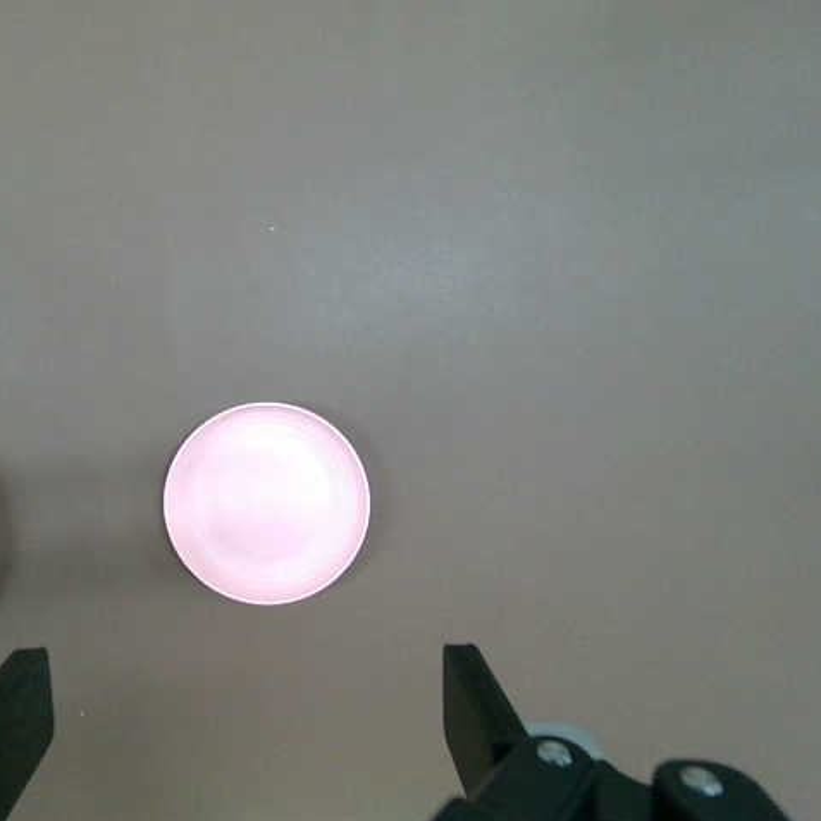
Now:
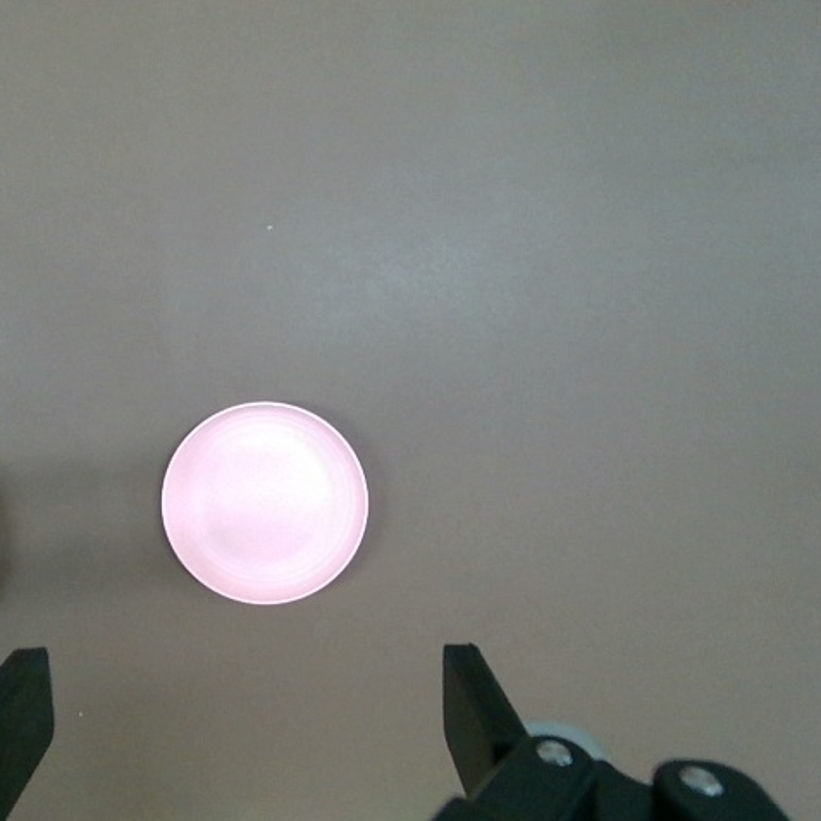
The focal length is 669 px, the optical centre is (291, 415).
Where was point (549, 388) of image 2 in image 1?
[551, 389]
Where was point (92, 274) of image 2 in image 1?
[95, 274]
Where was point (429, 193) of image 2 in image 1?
[432, 195]
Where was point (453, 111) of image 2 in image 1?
[456, 112]
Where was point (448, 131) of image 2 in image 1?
[451, 133]
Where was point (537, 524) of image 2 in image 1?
[539, 525]
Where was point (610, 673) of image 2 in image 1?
[610, 675]
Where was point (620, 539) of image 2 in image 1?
[621, 541]
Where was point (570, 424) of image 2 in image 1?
[572, 425]
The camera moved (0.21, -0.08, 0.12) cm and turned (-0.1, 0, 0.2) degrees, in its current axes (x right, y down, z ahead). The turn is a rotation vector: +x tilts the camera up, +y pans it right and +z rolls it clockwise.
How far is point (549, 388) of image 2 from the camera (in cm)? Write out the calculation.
In image 1: (551, 389)
Lens distortion: small
With the camera's turn undone = (551, 389) rotated by (0.1, 0, -0.2) degrees = (551, 387)
Disparity in x = 551 − 549 = 2 px, too small to triangulate
Depth by eye ≈ 65.4 cm
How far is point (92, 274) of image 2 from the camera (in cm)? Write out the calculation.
In image 1: (95, 274)
Lens distortion: small
With the camera's turn undone = (95, 274) rotated by (0.1, 0, -0.2) degrees = (94, 273)
Disparity in x = 94 − 92 = 2 px, too small to triangulate
Depth by eye ≈ 64.8 cm
